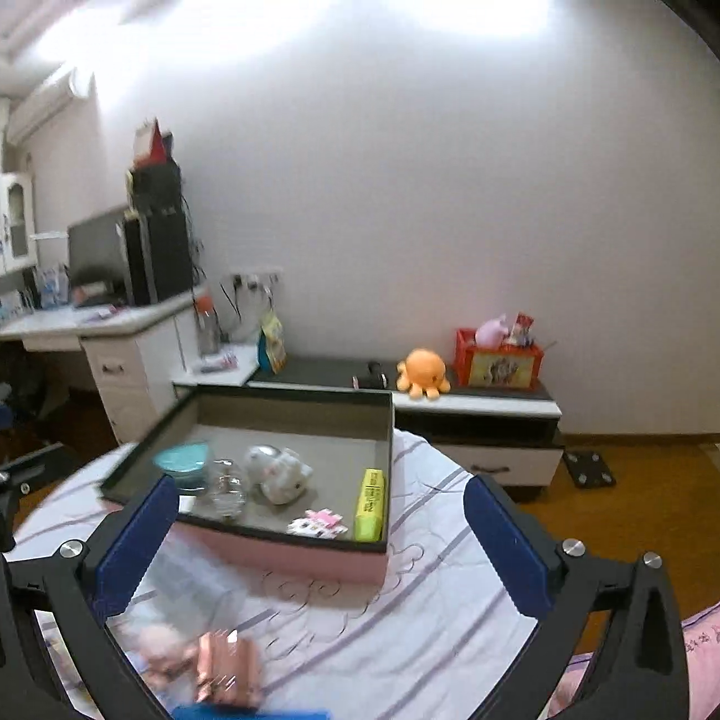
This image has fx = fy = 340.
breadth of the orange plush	16.0 centimeters
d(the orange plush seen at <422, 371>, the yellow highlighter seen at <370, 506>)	88.5 centimeters
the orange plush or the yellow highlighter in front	the yellow highlighter
